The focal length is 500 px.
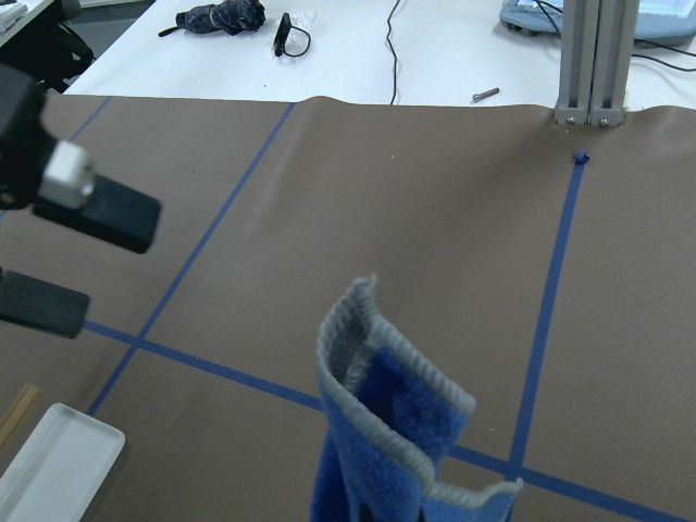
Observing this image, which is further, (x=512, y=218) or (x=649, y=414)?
(x=512, y=218)

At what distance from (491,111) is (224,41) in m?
0.527

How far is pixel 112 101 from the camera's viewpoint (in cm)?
81.0

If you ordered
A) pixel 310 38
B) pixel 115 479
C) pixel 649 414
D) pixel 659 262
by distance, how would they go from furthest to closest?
pixel 310 38 → pixel 115 479 → pixel 659 262 → pixel 649 414

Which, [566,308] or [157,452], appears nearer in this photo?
[566,308]

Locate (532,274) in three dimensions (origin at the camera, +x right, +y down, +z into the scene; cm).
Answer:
(16.5, 1.3, 44.6)

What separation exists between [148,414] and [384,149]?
1.225 feet

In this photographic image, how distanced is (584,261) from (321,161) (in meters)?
0.310

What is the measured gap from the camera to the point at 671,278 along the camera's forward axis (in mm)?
410

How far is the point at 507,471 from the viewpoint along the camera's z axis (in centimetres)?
36.8

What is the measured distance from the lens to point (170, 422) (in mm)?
467

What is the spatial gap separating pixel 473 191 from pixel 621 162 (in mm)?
140

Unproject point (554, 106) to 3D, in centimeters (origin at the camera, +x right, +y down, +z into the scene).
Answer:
(23.6, -17.6, 57.2)

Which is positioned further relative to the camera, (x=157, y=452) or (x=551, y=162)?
(x=551, y=162)

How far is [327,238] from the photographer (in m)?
0.533

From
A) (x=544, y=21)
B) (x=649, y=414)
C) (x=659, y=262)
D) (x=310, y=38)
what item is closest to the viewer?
(x=649, y=414)

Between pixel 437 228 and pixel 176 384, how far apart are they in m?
0.296

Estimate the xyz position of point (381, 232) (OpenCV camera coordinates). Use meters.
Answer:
(0.036, -0.029, 0.518)

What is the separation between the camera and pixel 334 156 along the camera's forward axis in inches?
23.54

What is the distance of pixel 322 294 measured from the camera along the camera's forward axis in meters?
0.498

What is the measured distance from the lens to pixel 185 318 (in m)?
0.527

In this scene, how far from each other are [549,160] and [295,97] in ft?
1.216

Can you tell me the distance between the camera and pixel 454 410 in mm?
138
